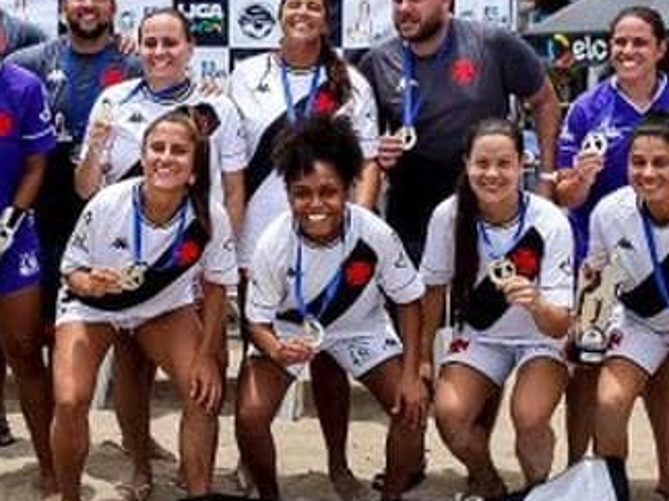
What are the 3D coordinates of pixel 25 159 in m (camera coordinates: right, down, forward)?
(-1.10, -0.32, 4.54)

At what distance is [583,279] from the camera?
4.44 metres

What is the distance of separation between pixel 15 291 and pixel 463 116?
1.76 metres

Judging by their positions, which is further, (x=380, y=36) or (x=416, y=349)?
(x=380, y=36)

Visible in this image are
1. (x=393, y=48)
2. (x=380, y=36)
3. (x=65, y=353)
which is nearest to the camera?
(x=65, y=353)

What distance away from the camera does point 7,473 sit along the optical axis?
4884mm

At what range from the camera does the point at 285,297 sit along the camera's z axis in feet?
14.0

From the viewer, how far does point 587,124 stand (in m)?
4.82

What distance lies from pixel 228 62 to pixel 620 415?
3.17 m

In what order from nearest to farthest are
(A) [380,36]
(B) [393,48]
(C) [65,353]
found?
(C) [65,353] < (B) [393,48] < (A) [380,36]

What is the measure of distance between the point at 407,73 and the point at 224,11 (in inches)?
77.8

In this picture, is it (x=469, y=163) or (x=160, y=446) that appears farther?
(x=160, y=446)

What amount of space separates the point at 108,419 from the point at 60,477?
151cm

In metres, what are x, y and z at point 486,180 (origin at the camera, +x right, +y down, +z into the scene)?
(0.48, -0.23, 4.18)

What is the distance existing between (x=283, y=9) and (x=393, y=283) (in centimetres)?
114

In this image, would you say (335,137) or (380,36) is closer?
(335,137)

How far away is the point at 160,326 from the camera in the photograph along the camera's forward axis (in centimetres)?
423

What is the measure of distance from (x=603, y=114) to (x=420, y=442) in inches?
54.3

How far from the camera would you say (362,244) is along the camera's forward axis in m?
4.26

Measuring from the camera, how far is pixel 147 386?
4.58m

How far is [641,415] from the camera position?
235 inches

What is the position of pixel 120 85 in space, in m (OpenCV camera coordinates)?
(-0.76, -0.59, 4.56)

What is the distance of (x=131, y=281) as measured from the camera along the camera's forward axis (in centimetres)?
410
